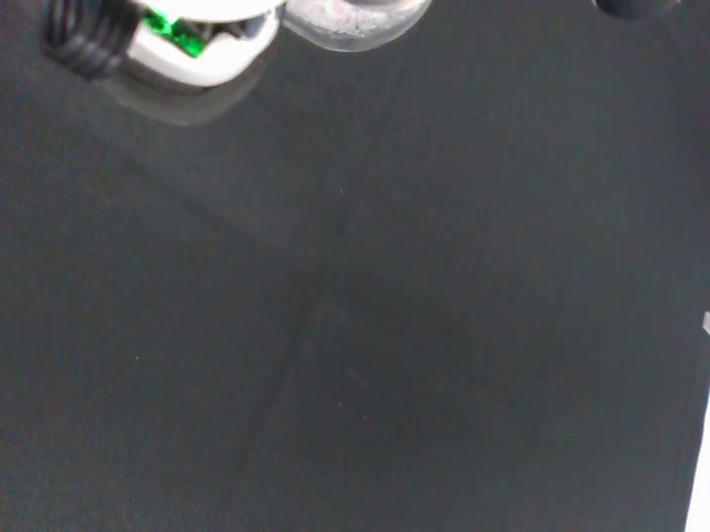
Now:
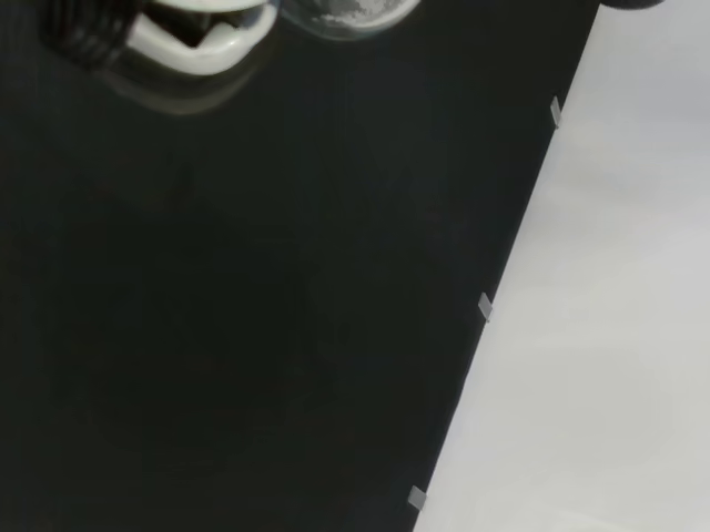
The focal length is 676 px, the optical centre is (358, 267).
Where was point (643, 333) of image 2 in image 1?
out of view
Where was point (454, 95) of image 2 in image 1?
[625, 95]
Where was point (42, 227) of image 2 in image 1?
[205, 294]
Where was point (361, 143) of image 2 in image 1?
[524, 163]
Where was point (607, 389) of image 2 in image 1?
out of view
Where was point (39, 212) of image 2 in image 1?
[200, 279]
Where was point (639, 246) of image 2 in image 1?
out of view
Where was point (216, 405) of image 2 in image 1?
[412, 465]
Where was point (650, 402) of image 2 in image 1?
out of view
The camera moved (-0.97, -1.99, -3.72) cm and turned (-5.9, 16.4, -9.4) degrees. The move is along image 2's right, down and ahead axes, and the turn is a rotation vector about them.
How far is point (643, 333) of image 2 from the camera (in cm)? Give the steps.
Same point in image 1: out of view, so can't triangulate
Depth ≈ 76.0 cm
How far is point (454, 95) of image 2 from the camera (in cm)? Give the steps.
Same point in image 1: (625, 95)
Lens distortion: small
With the camera's turn undone = (625, 95) rotated by (5.9, -16.4, 9.4) degrees = (452, 63)
Shift in y = 63 - 95 = -32 px
Pixels from centre = 63 - 267 = -204 px
Depth = (focal length · move down - pixels from centre · move ahead) / shift = (676 · (-1.99) - (-204) · (-3.72)) / (-32) = (-1345.24 - 758.88) / (-32) = -2104.12 / (-32) = 65.8 cm
